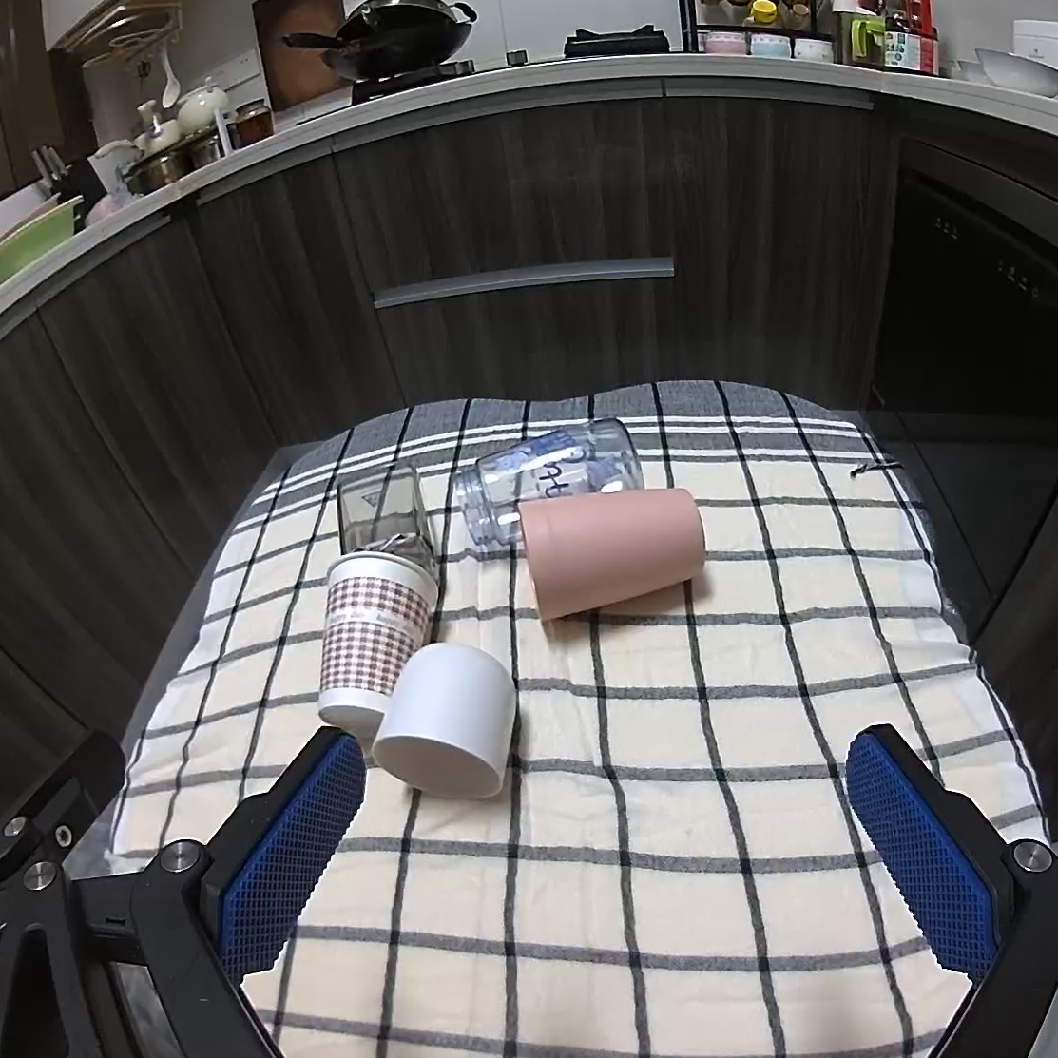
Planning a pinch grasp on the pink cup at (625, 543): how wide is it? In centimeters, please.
About 6.5 cm
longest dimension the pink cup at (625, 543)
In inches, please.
About 4.2 in
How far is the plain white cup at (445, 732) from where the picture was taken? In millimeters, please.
About 259 mm
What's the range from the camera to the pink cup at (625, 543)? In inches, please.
About 13.5 in
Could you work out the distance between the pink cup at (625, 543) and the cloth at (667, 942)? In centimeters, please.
About 22.2 cm
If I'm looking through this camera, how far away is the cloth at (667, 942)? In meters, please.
About 0.236 m
